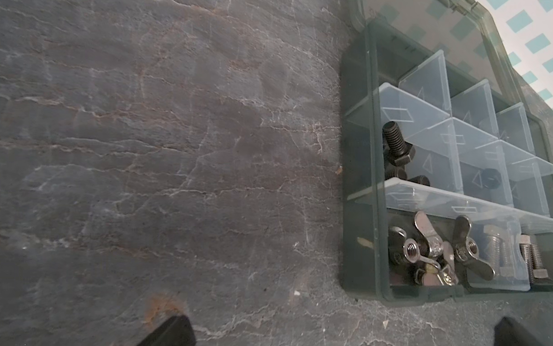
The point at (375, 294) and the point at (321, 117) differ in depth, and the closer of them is the point at (375, 294).
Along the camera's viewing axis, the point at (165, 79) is 0.199 metres out.
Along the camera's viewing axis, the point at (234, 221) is 0.192 metres out.
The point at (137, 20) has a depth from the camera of 0.201 metres.
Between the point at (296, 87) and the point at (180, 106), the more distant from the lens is the point at (296, 87).
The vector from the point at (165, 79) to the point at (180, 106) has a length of 0.018 metres.
